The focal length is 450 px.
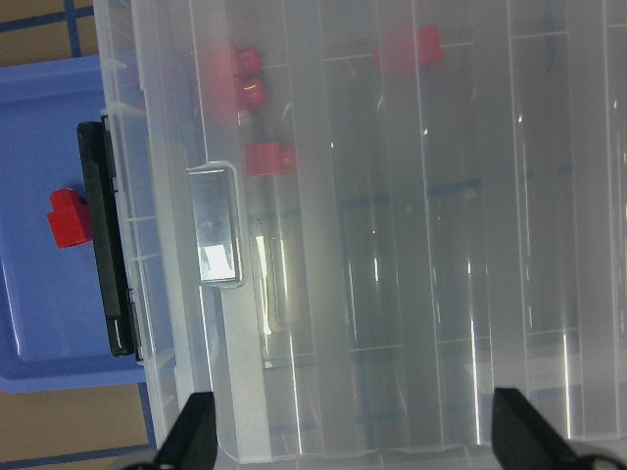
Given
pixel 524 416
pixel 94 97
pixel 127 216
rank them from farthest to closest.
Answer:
pixel 94 97, pixel 127 216, pixel 524 416

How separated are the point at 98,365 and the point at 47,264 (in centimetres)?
12.1

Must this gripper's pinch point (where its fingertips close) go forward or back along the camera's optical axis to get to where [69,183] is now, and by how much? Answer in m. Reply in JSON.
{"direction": "forward", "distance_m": 0.316}

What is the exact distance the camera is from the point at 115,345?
0.339 metres

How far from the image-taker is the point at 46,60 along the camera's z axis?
18.25 inches

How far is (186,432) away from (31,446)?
1.690ft

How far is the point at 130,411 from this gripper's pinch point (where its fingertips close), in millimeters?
424

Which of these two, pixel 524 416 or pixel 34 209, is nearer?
pixel 524 416

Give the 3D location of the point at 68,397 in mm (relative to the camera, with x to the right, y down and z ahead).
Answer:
(-273, 177, 500)

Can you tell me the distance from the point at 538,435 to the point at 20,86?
0.530 m

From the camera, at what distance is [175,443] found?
0.377 feet

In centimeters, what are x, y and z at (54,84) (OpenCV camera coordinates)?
(-26.3, -15.3, 45.5)

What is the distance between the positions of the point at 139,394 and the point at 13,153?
289mm

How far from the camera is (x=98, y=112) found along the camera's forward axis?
1.532 feet

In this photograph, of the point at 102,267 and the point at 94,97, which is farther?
the point at 94,97

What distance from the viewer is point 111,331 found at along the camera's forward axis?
0.339 metres

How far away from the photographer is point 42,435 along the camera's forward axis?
50.6cm

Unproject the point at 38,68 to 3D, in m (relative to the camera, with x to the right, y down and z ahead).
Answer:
(-0.274, -0.167, 0.448)

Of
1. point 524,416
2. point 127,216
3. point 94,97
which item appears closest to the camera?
point 524,416

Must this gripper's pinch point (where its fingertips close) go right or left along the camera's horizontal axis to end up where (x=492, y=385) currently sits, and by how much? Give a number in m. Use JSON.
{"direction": "right", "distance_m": 0.098}

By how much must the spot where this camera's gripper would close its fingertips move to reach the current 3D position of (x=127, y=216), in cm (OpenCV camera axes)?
(-14.1, -7.1, 14.9)

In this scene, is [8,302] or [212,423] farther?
[8,302]

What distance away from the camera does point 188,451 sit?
0.382ft

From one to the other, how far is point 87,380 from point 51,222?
0.169 meters

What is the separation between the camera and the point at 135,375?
1.560 feet

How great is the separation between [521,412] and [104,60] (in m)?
0.306

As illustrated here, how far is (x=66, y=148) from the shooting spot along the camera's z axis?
472 millimetres
